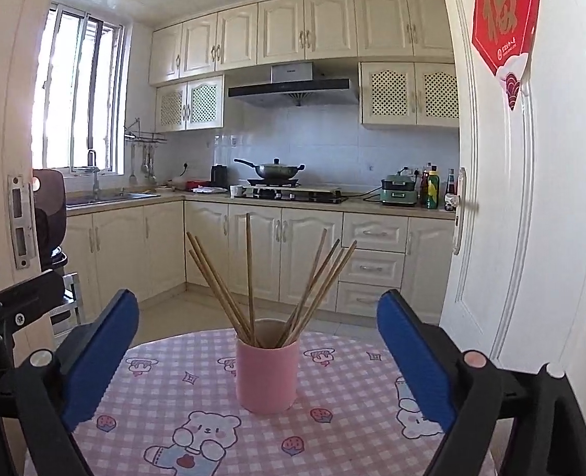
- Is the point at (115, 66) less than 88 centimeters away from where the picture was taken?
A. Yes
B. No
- B
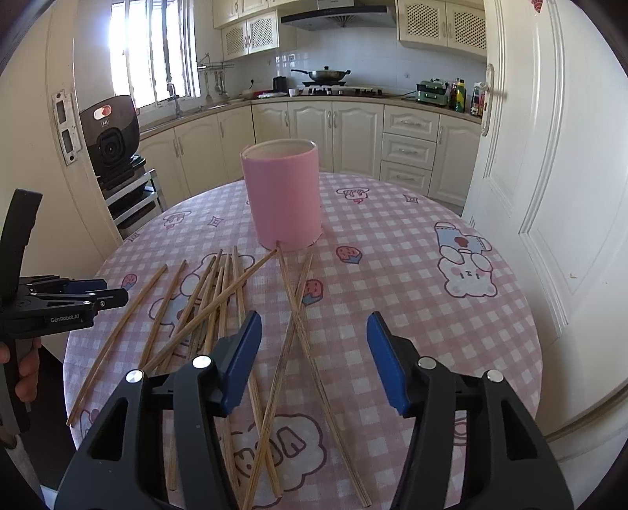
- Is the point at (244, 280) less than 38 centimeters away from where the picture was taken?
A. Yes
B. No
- A
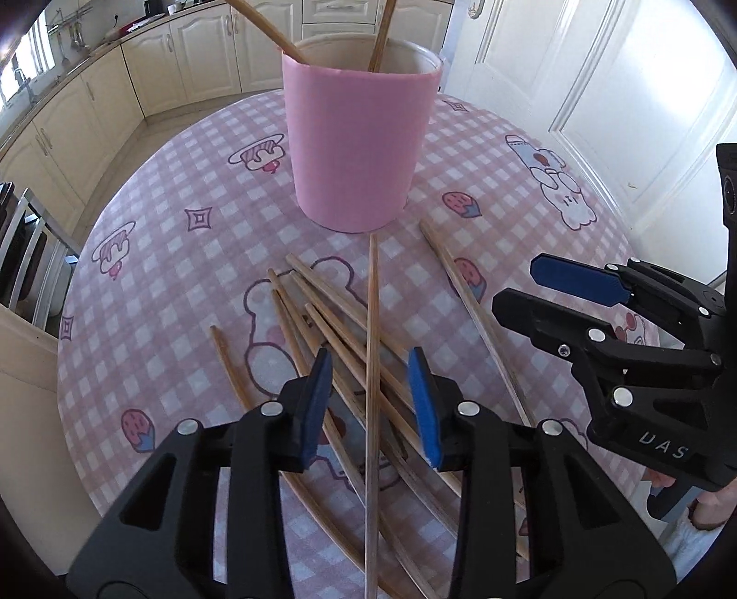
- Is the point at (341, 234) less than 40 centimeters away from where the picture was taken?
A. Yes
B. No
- A
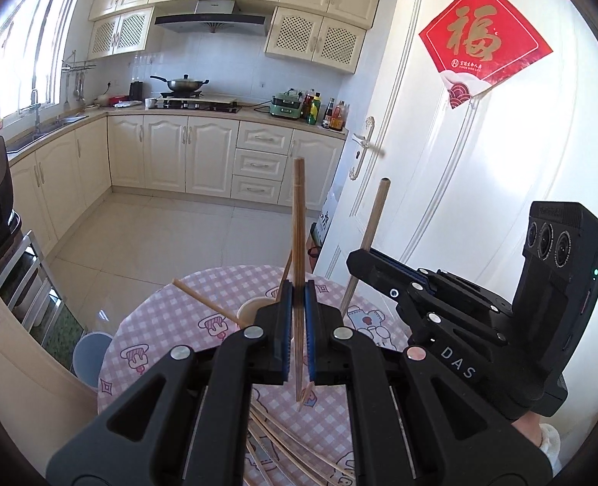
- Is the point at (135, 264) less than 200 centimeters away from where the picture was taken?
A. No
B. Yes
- B
